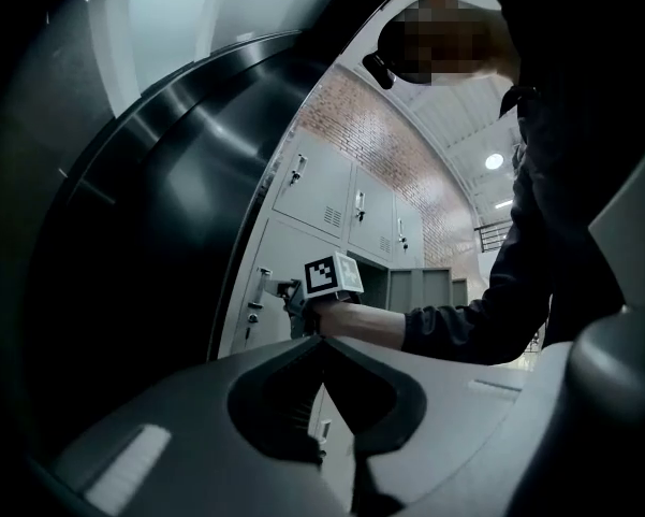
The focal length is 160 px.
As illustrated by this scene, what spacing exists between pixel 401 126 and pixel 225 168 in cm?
386.1

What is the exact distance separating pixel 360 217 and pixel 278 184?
34.6 centimetres

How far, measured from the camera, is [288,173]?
1.688 feet

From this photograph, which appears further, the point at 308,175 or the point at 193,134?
the point at 308,175

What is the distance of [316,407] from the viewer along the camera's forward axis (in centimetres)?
40.3

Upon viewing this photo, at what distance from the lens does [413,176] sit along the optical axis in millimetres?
2115

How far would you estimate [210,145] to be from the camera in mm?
217

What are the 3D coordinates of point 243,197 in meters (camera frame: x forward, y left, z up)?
(0.245, 0.132, 0.102)

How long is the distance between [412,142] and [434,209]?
153.8 cm

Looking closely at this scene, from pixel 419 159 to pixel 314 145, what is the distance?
294.0 centimetres

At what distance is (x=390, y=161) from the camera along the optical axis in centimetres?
182.9

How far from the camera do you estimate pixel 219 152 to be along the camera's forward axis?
22.6cm

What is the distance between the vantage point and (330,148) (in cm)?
65.4

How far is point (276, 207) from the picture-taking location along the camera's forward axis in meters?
0.469

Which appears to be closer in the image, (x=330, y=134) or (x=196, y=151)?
(x=196, y=151)

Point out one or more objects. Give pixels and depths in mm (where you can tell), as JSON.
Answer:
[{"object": "brick wall", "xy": [384, 135], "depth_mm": 1969}, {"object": "ceiling lamp", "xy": [494, 161]}]

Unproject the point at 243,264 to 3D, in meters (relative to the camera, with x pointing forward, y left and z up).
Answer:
(0.392, 0.204, -0.016)

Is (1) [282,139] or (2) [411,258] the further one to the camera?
(2) [411,258]
